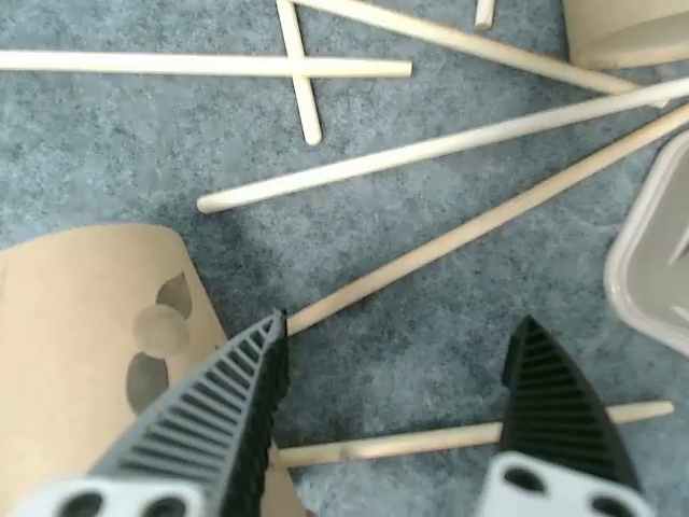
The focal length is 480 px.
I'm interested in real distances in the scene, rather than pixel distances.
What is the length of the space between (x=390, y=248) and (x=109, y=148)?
10.2 cm

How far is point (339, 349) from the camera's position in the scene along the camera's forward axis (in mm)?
166

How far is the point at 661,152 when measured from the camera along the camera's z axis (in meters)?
0.164

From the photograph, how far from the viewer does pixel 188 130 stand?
6.65 inches

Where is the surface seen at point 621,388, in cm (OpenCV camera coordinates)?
(9.4, 4.3, 16.4)

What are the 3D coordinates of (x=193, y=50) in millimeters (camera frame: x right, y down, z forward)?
(-52, -73, 169)

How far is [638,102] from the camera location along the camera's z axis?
0.162 m

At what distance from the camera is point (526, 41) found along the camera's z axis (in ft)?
0.568

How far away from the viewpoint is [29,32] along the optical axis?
0.165 metres

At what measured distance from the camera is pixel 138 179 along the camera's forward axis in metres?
0.168

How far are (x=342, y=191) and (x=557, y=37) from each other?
0.094 m

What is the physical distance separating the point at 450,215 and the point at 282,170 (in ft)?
0.198

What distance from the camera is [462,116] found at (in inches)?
6.75

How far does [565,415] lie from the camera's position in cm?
8.7

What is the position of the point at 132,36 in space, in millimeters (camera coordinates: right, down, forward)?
(-73, -78, 169)

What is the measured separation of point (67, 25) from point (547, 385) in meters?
0.185

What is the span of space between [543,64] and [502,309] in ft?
0.277

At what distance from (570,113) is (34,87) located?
7.12 inches
